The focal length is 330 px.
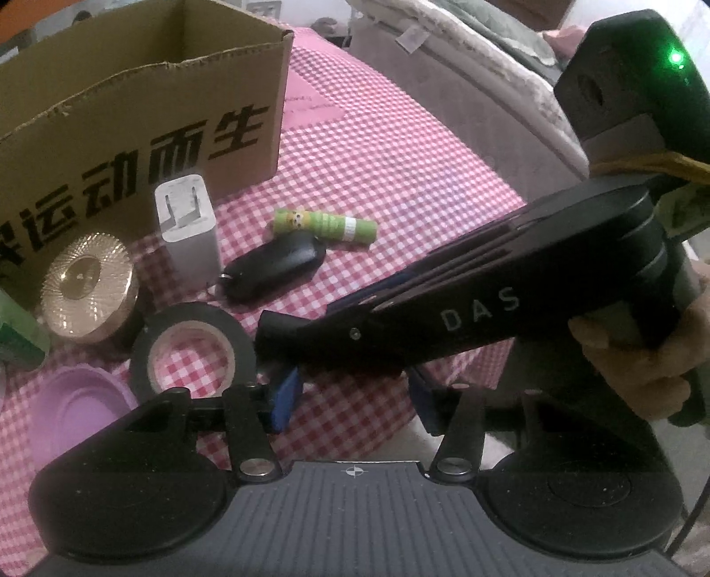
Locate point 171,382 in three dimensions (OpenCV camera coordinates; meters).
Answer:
(-0.087, 0.042, 0.137)

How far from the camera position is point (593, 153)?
103 millimetres

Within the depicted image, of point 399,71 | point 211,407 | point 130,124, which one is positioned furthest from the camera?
point 399,71

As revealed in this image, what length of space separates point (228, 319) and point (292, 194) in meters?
0.119

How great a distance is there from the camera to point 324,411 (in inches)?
6.23

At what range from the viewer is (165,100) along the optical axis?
0.403ft

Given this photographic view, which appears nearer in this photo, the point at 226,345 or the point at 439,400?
the point at 439,400

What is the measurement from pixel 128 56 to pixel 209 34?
9.8 centimetres

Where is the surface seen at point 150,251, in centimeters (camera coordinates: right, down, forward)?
(-12.9, -2.7, 17.8)

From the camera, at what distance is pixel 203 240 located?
5.56 inches

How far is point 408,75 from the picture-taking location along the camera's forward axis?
0.591 metres

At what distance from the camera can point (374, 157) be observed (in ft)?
0.908

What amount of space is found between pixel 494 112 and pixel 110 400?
649 millimetres

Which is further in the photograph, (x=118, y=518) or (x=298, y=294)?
(x=298, y=294)

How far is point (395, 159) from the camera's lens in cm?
28.2

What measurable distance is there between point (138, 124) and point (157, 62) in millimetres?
213

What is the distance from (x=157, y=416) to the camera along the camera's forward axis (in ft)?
0.260

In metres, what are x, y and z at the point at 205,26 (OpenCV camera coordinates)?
(-0.137, -0.243, 0.204)

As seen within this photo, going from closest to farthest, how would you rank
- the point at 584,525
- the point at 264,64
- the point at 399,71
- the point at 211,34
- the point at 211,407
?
the point at 584,525
the point at 211,407
the point at 264,64
the point at 211,34
the point at 399,71

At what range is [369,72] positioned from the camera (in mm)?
361

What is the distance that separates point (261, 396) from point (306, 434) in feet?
0.195

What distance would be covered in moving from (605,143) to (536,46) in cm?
98.7

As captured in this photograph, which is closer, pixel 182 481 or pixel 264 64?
pixel 182 481
